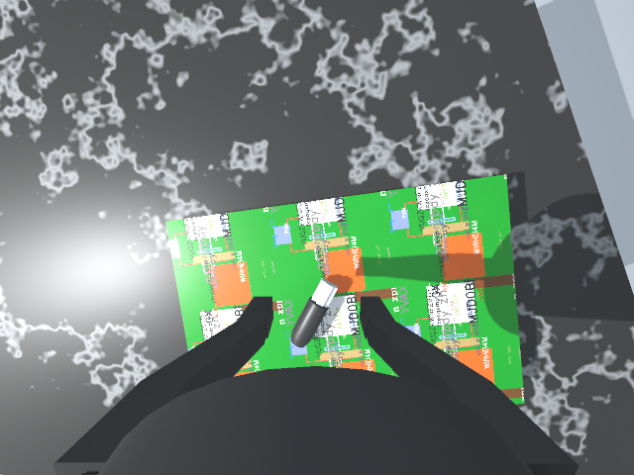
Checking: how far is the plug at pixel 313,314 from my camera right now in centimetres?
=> 15.8 cm.
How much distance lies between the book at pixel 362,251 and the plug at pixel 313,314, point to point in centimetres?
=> 5.2 cm.
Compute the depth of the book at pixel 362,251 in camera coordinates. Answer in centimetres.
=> 16.8 cm.
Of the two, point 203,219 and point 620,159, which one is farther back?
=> Point 620,159.
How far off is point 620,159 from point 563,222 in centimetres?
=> 146.0 cm.
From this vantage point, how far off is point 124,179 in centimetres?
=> 19.9 cm.
